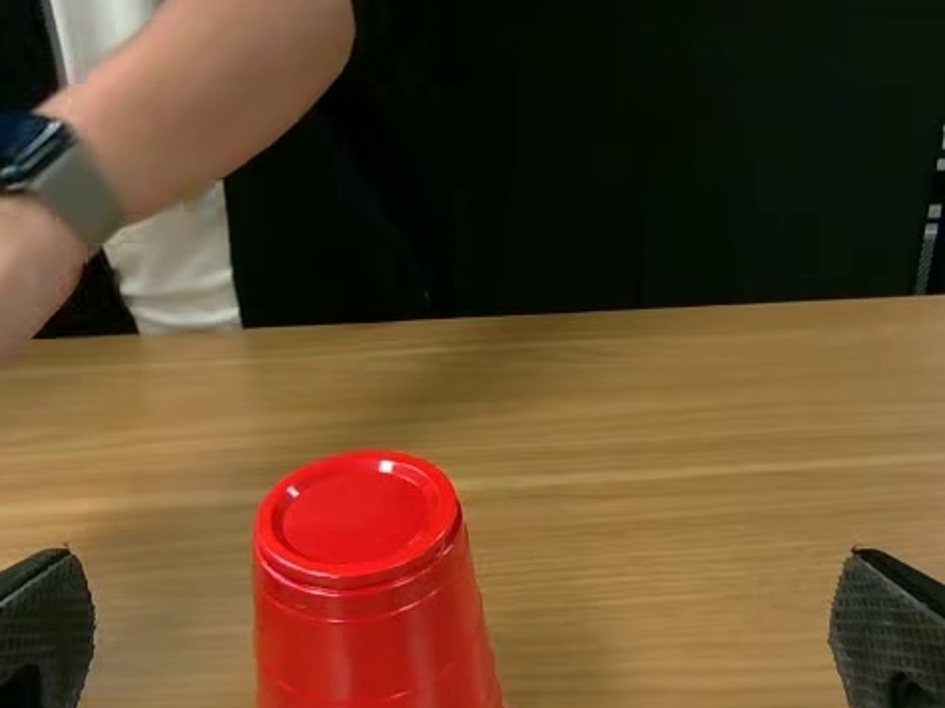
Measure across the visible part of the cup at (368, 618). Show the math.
Real span ≈ 6.9 cm
Edge pixels: (256, 618), (483, 618)
Span in pixels = 483 - 256 = 227 px
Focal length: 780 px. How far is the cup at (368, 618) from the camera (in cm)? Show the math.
Distance = focal length × real span / span in pixels = 780 × 6.9 / 227 = 23.7 cm
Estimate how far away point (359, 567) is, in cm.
21.1
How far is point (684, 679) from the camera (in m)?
0.31
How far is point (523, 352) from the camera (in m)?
0.59
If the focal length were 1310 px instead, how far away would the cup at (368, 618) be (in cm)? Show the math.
Distance = focal length × real span / span in pixels = 1310 × 6.9 / 227 = 39.8 cm
